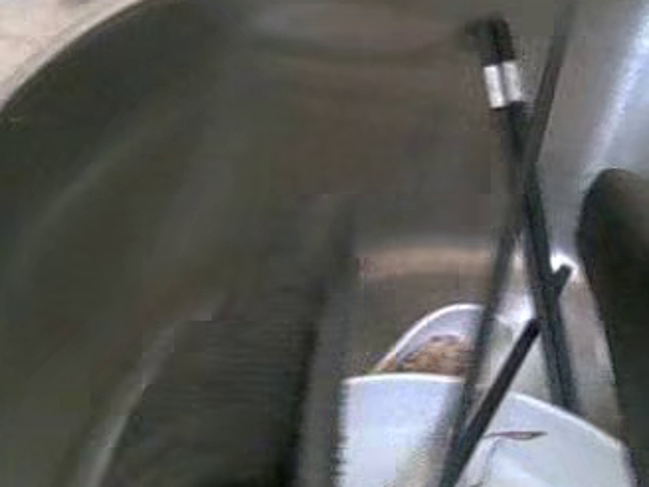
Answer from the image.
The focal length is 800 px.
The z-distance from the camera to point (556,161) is 35 centimetres.
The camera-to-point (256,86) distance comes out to 30 centimetres.
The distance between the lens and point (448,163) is 35 centimetres.
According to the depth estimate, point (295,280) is 8 centimetres from the camera.
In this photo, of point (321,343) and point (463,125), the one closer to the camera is point (321,343).
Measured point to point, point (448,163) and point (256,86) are 10 centimetres apart.
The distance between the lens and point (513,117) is 35 centimetres.
